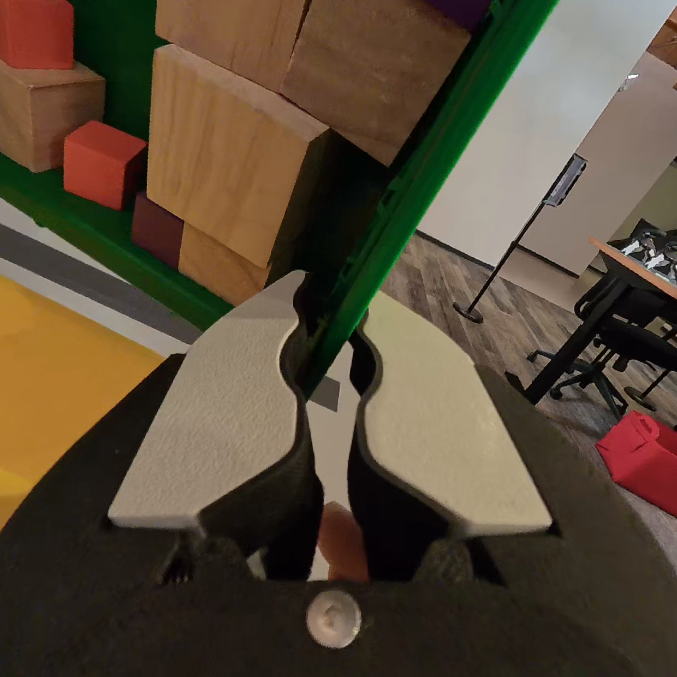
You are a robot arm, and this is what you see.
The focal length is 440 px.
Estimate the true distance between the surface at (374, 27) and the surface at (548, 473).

roughly 0.110 meters

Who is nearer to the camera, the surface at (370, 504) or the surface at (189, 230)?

the surface at (370, 504)

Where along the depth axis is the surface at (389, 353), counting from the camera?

roughly 0.096 meters

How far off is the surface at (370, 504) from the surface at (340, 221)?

roughly 0.112 meters

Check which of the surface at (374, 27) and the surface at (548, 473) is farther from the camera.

the surface at (374, 27)

